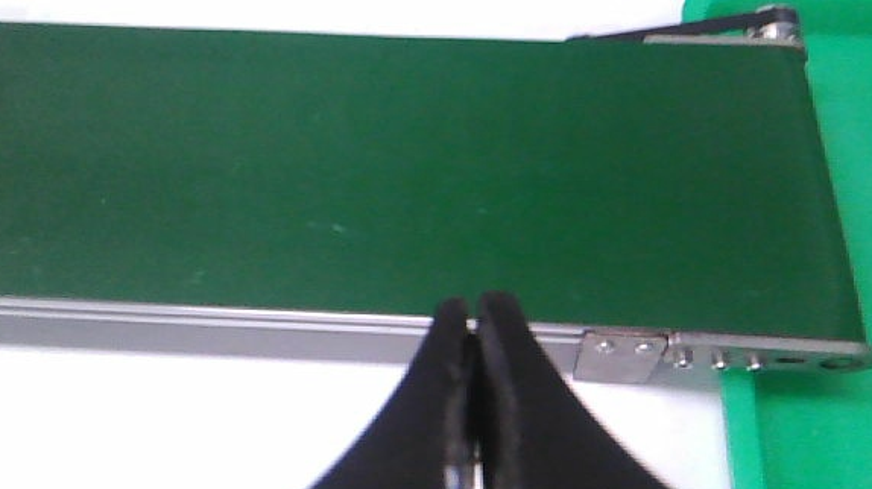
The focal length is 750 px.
Should someone behind the camera, looking the same way, grab the metal bracket at pixel (612, 357) with their right or left hand if they want to reach across their body?
=> left
From the wrist camera's view, which side of the metal bracket at pixel (612, 357) faces away from the gripper: right or left?
=> right
